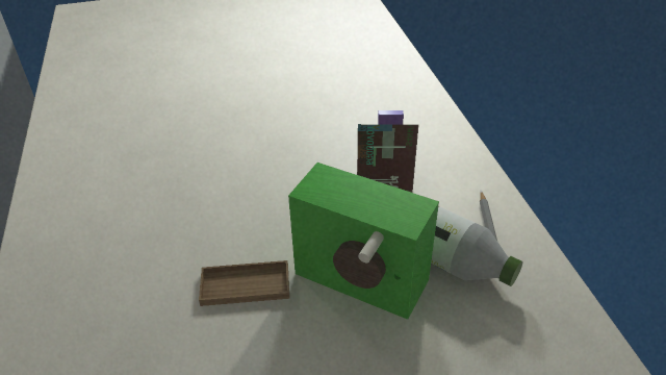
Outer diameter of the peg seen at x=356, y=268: 0.05 m
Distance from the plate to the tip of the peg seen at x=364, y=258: 0.03 m
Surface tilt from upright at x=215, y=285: 90°
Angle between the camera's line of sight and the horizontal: 41°
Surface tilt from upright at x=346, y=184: 90°
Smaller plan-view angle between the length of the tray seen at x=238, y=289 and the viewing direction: 85°
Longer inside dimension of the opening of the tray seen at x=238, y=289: 0.09 m
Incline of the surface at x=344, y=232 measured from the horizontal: 90°
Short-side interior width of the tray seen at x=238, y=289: 0.04 m
